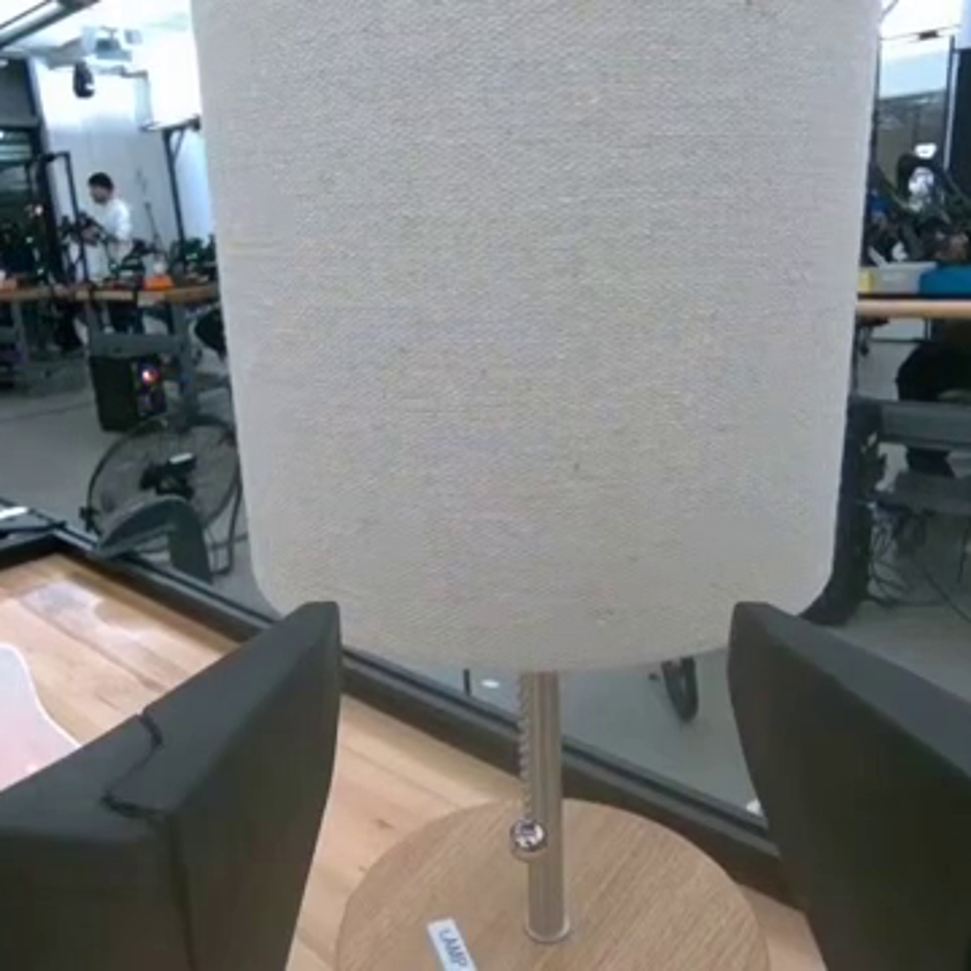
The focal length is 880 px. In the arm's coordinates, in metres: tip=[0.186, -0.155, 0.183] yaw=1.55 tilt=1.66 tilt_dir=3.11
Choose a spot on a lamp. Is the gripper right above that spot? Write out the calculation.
Lamp: pixel (535, 184)
Where the gripper would land: below the picture
Error right in the picture: about 0.006 m
Error up in the picture: about 0.080 m
Picture right, in the arm's axes = (cos(yaw), sin(yaw)) = (cos(1.55), sin(1.55)) = (0.021, 1.000)
Picture up, in the arm's axes = (-sin(yaw), cos(yaw)) = (-1.000, 0.021)
Move = error right * picture right + error up * picture up = 0.006 * (0.021, 1.000) + 0.080 * (-1.000, 0.021) = (-0.080, 0.008) m
Goal = tip + move = (0.186, -0.155) + (-0.080, 0.008) = (0.106, -0.147) m
Distance to move = sqrt((-0.080)^2 + 0.008^2) = 0.080 m
Lined up (within 0.02 m)? 0.080 >= 0.02, so no
